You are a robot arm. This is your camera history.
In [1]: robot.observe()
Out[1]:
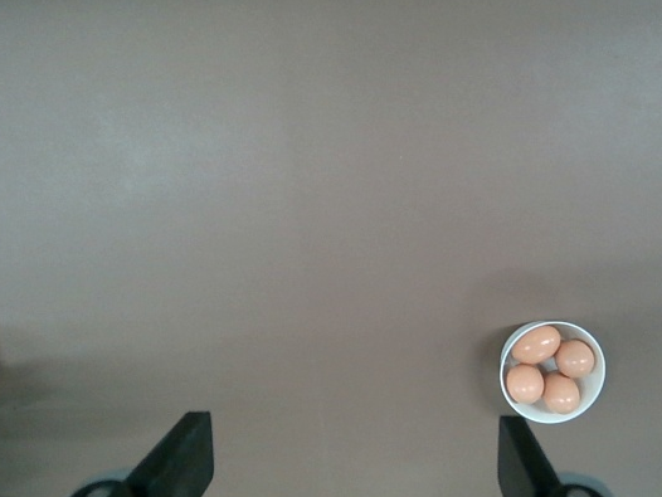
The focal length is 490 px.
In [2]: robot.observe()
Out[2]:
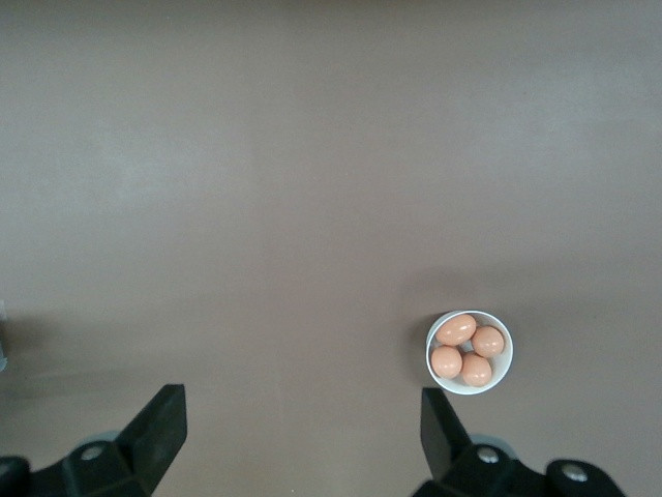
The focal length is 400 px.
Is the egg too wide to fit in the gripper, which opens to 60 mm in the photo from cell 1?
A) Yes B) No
B
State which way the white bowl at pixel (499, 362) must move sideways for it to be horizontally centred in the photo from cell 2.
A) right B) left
B
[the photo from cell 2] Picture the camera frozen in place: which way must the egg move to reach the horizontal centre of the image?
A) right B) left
B
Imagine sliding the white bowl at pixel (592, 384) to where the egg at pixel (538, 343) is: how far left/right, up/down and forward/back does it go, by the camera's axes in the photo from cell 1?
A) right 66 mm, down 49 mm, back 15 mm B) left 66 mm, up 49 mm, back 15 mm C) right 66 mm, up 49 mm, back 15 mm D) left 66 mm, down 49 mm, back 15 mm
B
